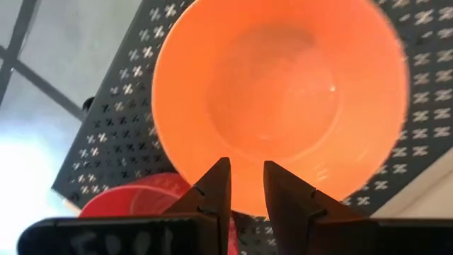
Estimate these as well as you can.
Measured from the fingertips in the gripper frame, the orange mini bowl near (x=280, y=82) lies 2.4 centimetres right, 3.3 centimetres up and 5.5 centimetres forward.
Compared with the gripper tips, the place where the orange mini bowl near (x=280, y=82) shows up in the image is higher.
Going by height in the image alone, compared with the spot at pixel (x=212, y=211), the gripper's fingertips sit higher.
